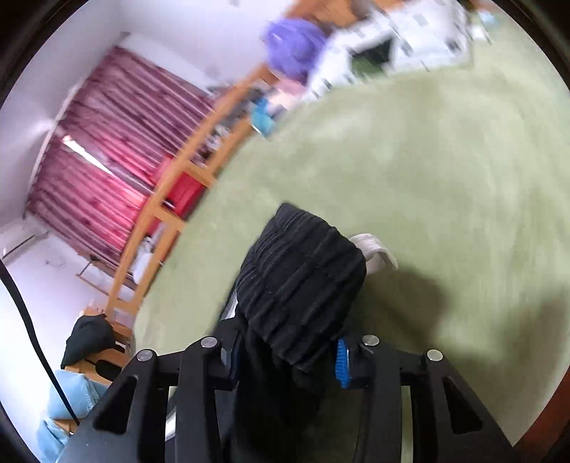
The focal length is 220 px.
* **the spot at (204, 211) depth:** 0.91 m
* **the spot at (133, 115) distance from viewpoint:** 1.61 m
* **blanket position in the image:** (427, 177)
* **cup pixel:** not in the image
